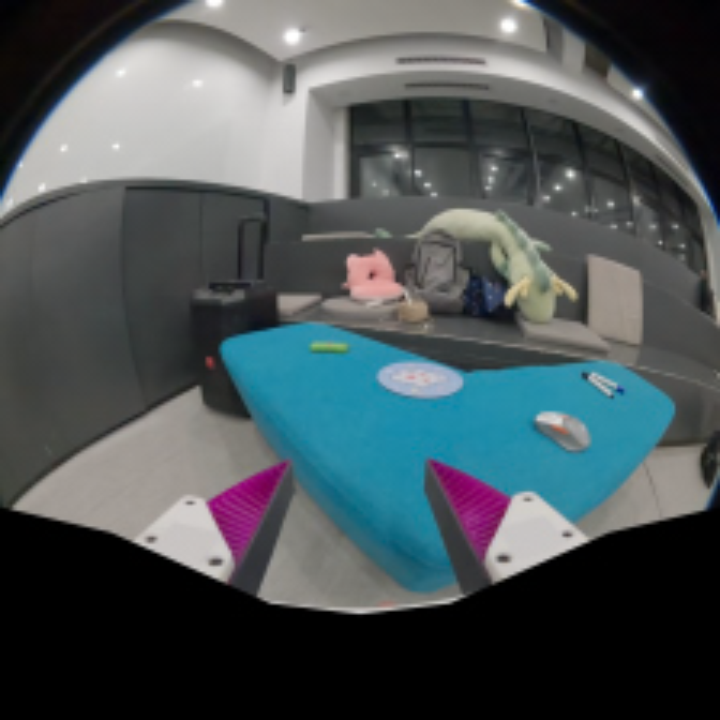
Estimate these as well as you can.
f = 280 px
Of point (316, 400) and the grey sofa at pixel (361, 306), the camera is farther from the grey sofa at pixel (361, 306).
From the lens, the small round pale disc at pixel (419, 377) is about 65.9 centimeters away.
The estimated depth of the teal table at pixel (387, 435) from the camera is 44.6 centimeters.
